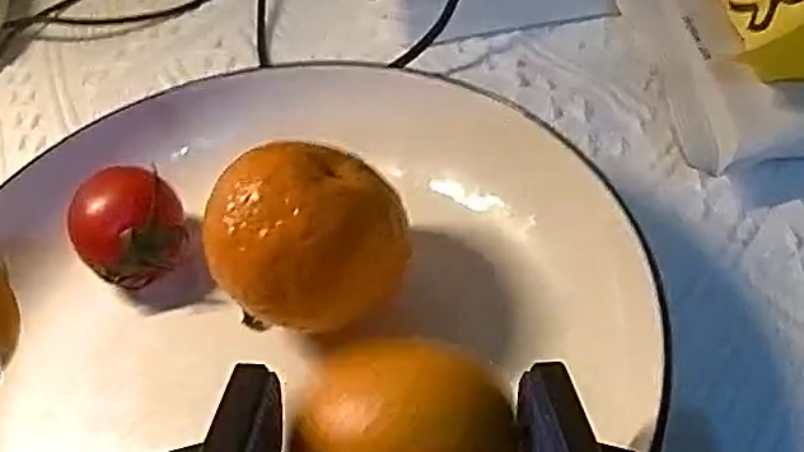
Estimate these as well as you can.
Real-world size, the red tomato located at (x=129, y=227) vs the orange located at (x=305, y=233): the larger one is the orange.
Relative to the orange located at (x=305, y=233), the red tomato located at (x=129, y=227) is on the left in the image.
